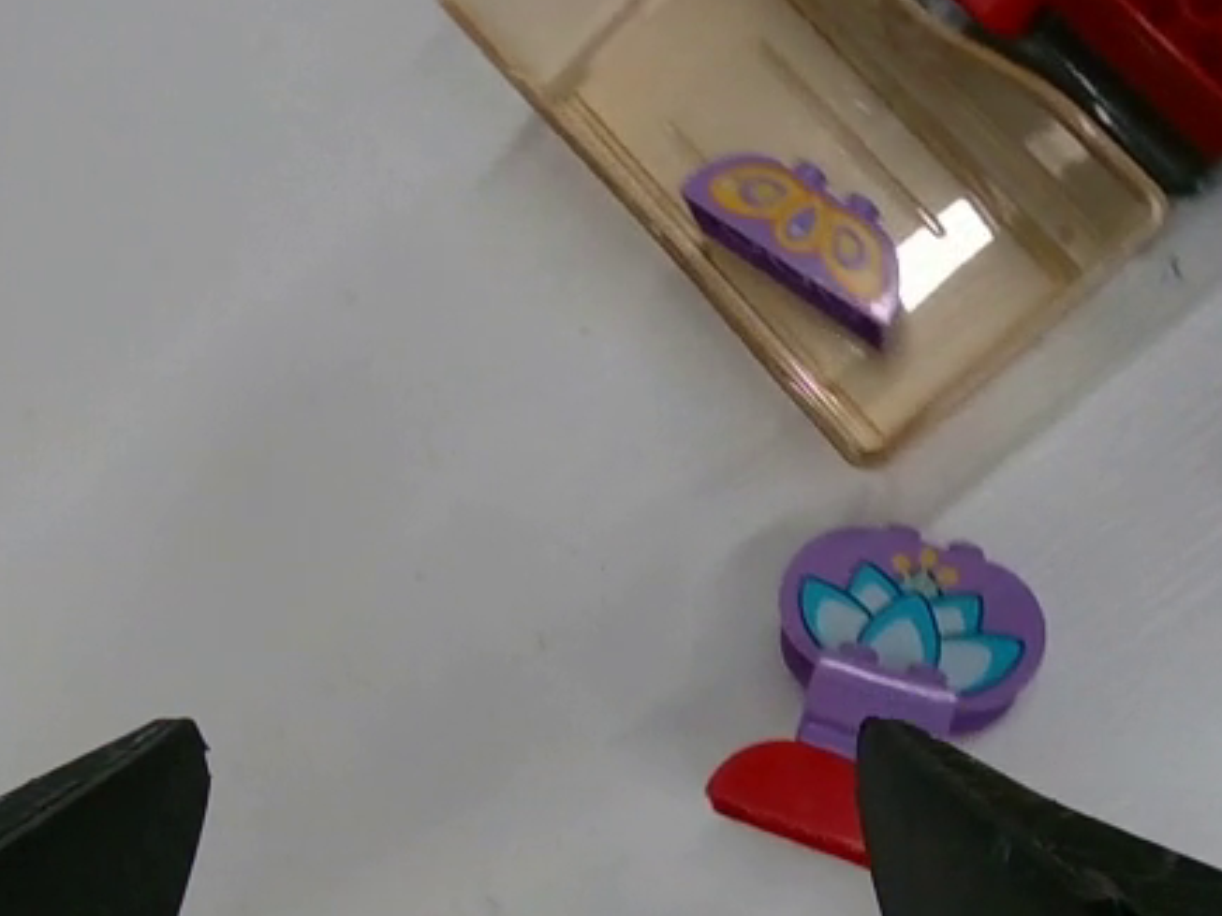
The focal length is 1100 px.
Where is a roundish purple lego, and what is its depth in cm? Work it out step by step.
Location: (889, 594)
Endpoints: (785, 581), (1039, 662)
Apparent span = sqrt((1039 - 785)^2 + (662 - 581)^2) = 267 px
True span ≈ 6.2 cm
Distance = focal length * true span / apparent span = 1100 * 6.2 / 267 = 25.5 cm
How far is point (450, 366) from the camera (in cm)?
33.7
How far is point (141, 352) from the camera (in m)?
0.374
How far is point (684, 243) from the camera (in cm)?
31.0
